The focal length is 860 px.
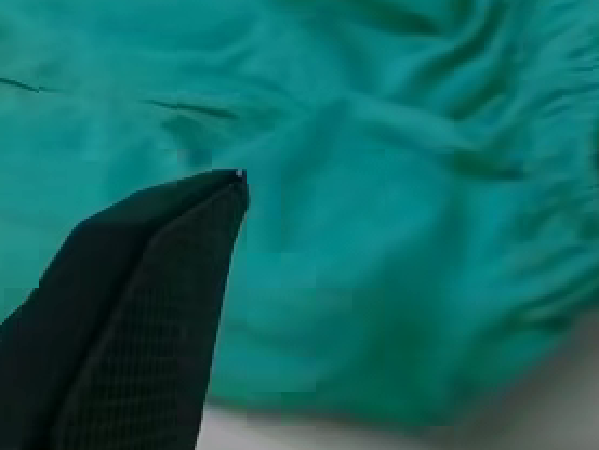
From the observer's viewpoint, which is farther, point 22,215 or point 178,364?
point 22,215

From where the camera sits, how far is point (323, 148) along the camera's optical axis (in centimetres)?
14.0

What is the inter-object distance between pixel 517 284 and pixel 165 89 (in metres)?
0.084

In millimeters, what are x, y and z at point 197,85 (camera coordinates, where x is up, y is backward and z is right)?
(26, -161, -18)

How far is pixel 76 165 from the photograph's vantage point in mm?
168

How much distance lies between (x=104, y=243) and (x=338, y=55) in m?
0.078

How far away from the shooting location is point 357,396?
0.391 ft

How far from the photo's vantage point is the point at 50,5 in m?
0.185

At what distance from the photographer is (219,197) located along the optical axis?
0.094 m

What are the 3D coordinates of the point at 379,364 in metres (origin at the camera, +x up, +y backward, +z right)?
(-0.019, -0.118, 0.011)

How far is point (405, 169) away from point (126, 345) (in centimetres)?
6.5

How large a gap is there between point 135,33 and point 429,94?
68mm

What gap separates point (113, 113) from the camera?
0.551 feet

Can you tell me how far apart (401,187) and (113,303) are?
0.064 metres

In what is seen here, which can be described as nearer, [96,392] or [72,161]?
[96,392]

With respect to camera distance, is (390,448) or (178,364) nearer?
(178,364)

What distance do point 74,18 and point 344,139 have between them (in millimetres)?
74

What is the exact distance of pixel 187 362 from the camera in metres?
0.086

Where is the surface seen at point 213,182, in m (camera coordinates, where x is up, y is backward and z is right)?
(0.005, -0.097, -0.009)

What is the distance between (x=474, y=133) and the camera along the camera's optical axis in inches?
4.92

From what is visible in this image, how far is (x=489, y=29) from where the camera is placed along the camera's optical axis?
12.9cm
